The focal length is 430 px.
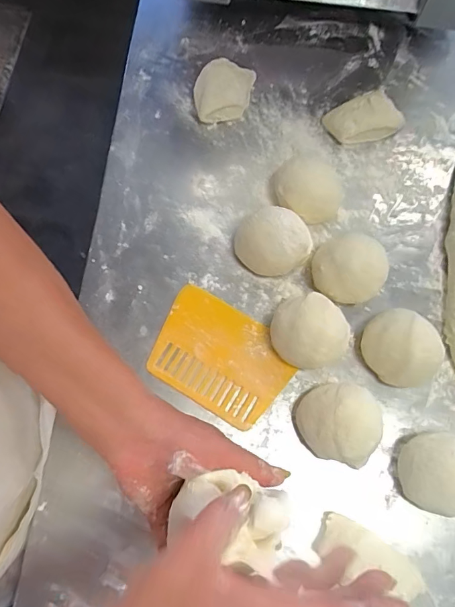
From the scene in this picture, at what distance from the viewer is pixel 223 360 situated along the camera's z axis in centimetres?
50.1

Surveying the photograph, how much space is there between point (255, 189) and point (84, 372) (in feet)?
1.172

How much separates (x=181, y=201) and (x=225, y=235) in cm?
7.7

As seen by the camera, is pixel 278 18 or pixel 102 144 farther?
pixel 102 144

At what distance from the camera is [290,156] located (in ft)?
1.894

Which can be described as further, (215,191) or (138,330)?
(215,191)

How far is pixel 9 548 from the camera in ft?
1.216

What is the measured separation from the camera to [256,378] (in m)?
0.496

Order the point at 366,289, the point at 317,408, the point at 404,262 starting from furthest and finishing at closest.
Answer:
the point at 404,262 > the point at 366,289 > the point at 317,408

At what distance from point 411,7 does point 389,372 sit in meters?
0.547

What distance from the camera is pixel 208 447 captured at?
0.322 metres

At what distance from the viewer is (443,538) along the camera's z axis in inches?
17.75

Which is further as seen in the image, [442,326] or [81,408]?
[442,326]

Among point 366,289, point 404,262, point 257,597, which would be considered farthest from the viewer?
point 404,262

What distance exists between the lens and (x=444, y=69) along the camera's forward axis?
64.5 cm

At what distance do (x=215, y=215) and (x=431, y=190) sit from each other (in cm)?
29.2

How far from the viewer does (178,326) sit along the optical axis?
0.511 m

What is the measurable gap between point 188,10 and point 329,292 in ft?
1.623

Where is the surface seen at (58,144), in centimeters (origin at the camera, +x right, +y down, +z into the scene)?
(-66.0, -61.8, 168.6)

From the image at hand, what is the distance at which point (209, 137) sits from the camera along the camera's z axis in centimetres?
60.0

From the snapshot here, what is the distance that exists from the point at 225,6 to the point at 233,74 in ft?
0.502

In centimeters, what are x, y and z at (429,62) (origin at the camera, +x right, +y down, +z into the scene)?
(30.4, -36.3, 65.3)

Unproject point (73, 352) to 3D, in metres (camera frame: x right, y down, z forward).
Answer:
(-0.114, 0.036, 0.321)
